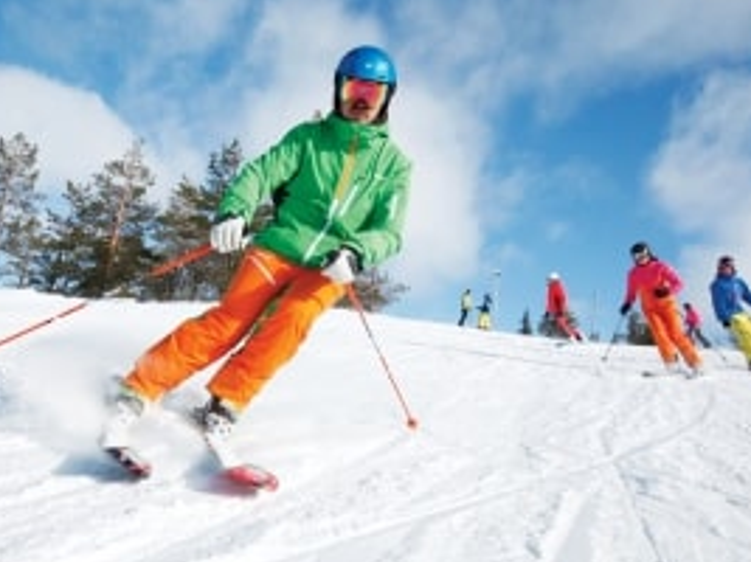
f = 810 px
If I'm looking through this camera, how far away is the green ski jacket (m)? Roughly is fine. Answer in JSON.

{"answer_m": 3.0}

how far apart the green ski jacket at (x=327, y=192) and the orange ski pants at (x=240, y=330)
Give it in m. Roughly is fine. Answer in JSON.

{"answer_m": 0.6}

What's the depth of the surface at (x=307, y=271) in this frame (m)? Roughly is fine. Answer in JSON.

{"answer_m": 2.9}

